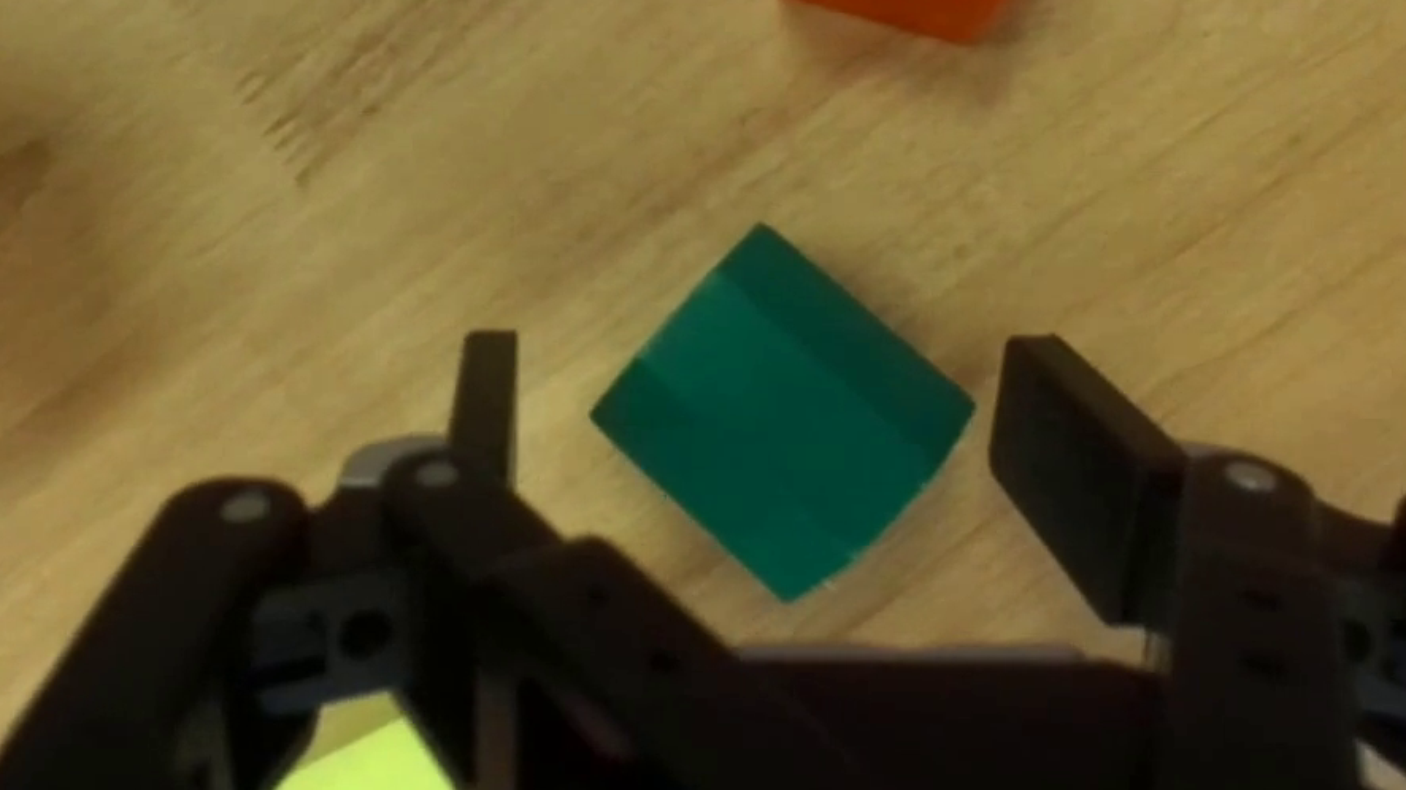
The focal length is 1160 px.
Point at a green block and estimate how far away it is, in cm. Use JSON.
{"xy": [783, 414], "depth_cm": 14.7}
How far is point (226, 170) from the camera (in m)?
0.200
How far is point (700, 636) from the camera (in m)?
0.090
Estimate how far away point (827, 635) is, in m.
0.181
